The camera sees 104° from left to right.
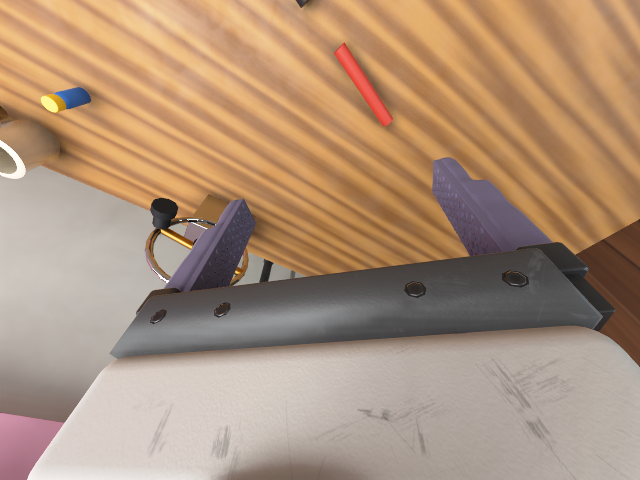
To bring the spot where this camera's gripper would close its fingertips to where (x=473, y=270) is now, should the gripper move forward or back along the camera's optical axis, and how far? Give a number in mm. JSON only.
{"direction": "back", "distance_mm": 92}

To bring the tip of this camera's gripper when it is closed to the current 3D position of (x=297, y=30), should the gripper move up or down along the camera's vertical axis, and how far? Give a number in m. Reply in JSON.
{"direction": "up", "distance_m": 0.244}

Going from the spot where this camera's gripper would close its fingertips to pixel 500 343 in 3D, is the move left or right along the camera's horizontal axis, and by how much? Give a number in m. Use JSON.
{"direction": "right", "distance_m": 0.023}

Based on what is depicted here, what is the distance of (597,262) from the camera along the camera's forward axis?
43.77 inches

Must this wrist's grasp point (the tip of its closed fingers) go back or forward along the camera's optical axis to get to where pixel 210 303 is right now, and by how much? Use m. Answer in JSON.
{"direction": "back", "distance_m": 0.079}

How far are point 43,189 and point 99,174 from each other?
4.106 feet

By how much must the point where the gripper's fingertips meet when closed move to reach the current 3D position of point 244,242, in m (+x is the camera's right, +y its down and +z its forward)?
(-0.054, 0.028, -0.003)

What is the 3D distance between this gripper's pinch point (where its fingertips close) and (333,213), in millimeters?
358

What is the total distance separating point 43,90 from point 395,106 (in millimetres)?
536

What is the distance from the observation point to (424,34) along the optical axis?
1.052 ft

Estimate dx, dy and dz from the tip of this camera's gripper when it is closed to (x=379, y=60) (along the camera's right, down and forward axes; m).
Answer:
(0.072, -0.218, 0.190)

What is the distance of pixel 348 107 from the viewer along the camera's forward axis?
14.92 inches

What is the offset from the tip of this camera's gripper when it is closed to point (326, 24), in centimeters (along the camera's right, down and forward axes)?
(-0.1, -24.8, 16.8)

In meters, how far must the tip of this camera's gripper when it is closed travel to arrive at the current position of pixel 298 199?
0.346

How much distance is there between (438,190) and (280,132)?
1.111ft

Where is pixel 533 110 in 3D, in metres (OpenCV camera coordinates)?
(0.319, -0.193, 0.372)

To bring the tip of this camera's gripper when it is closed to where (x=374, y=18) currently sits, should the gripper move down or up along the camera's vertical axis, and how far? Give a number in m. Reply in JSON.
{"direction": "up", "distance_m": 0.251}

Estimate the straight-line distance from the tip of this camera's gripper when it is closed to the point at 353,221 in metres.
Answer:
0.372

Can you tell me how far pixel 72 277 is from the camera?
1072 mm

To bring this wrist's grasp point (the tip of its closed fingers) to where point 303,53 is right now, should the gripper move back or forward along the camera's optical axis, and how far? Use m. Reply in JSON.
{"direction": "forward", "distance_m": 0.188}
